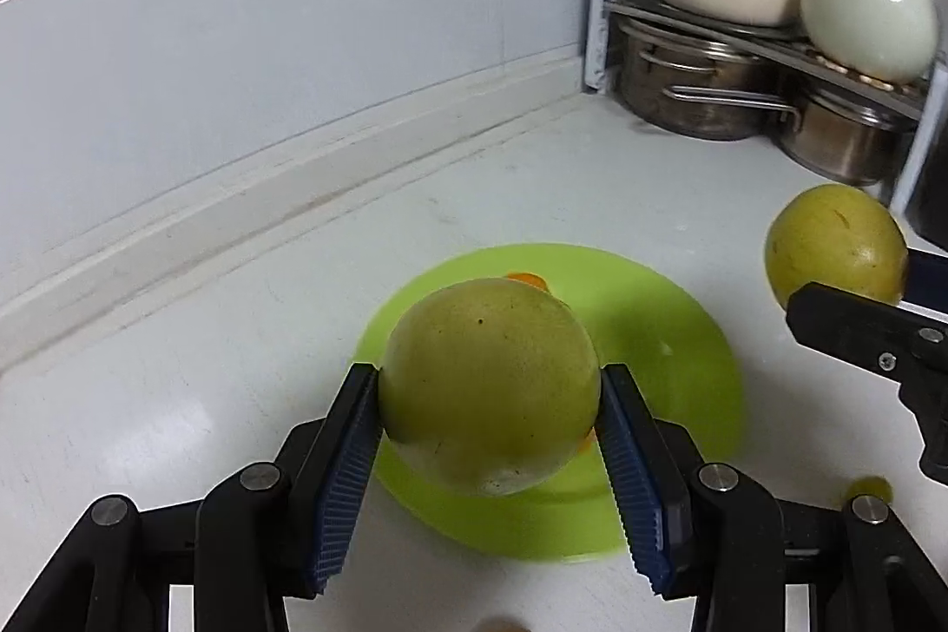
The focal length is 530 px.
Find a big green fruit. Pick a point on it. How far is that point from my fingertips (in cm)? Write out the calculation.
Where the fingertips would meet: pixel (487, 379), depth ≈ 13.1 cm
Big green fruit: pixel (491, 372), depth ≈ 9.7 cm
Forward = object depth − fingertip depth = 9.7 − 13.1 = -3.4 cm
Right of the fingertips ≈ 0.1 cm
Down from the fingertips ≈ -1.0 cm
Distance = √(forward² + right² + down²) = √((-3.4)² + 0.1² + (-1.0)²) = 3.5 cm
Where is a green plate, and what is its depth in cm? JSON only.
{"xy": [641, 322], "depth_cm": 32.6}
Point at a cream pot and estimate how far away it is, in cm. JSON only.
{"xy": [867, 0], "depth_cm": 35.4}
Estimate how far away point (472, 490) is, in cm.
10.3
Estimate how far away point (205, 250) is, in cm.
38.6
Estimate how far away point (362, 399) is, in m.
0.102
